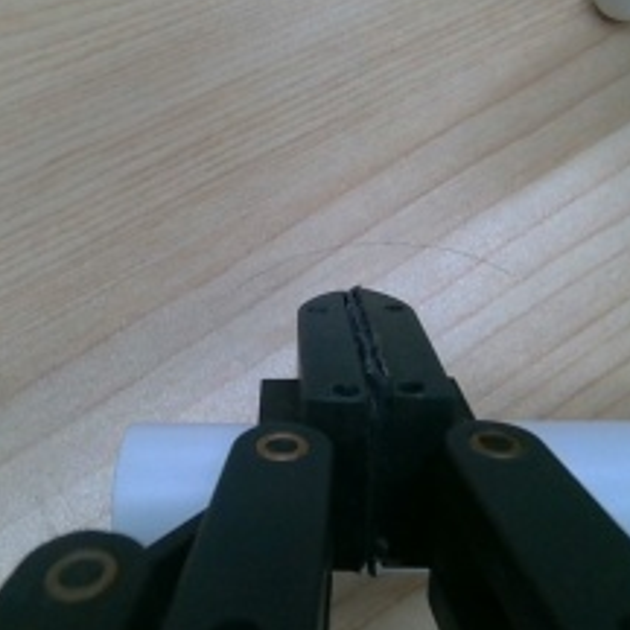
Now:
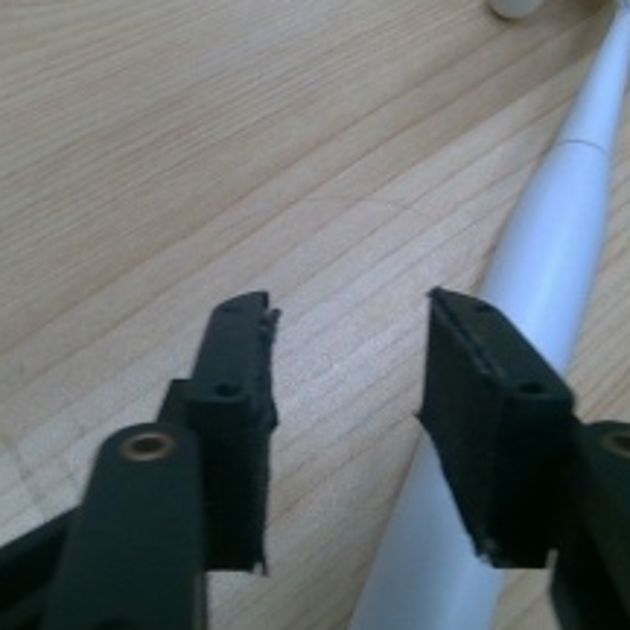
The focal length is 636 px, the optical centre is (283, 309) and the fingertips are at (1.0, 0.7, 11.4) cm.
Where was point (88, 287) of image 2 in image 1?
[75, 345]
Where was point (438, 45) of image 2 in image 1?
[528, 50]
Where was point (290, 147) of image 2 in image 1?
[338, 173]
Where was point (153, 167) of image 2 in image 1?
[164, 191]
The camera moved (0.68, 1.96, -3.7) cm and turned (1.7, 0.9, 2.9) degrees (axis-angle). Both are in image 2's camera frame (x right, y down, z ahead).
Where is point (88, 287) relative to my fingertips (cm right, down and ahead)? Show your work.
Match in image 1: (75, 345)
Lens distortion: small
Corrected for the turn = (75, 345) rotated by (-1.7, -0.9, -2.9) degrees = (66, 375)
Parallax in y = 375 - 287 = 88 px
Pixels from centre = 375 - 309 = 66 px
Depth = (focal length · move down - pixels from centre · move ahead) / parallax = (636 · 1.96 - 66 · (-3.7)) / 88 = (1246.56 - (-244.2)) / 88 = 1490.76 / 88 = 16.9 cm
Right of the camera = (x - centre x) · depth / focal length = (88 - 283) · 16.9 / 636 = -5.2 cm
Down from the camera = (y - centre y) · depth / focal length = (287 - 309) · 16.9 / 636 = -0.6 cm
Offset = (right, down, depth) - fingertips = (-5.2, -0.6, 16.9) - (1.0, 0.7, 11.4) = (-6.2, -1.3, 5.5) cm
Between the fingers? no
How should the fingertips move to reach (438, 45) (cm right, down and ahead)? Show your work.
Match in image 1: (528, 50)
Lens distortion: small
Corrected for the turn = (528, 50) rotated by (-1.7, -0.9, -2.9) degrees = (501, 62)
Parallax in x = 501 - 438 = 63 px
Pixels from centre = 501 - 283 = 218 px
Depth = (focal length · move right - pixels from centre · move ahead) / parallax = (636 · 0.68 - 218 · (-3.7)) / 63 = (432.48 - (-806.6)) / 63 = 1239.08 / 63 = 19.7 cm
Right of the camera ≈ 4.9 cm
Down from the camera ≈ -8.3 cm
Offset = (right, down, depth) - fingertips = (4.9, -8.3, 19.7) - (1.0, 0.7, 11.4) = (3.9, -9.0, 8.3) cm
Between the fingers? no
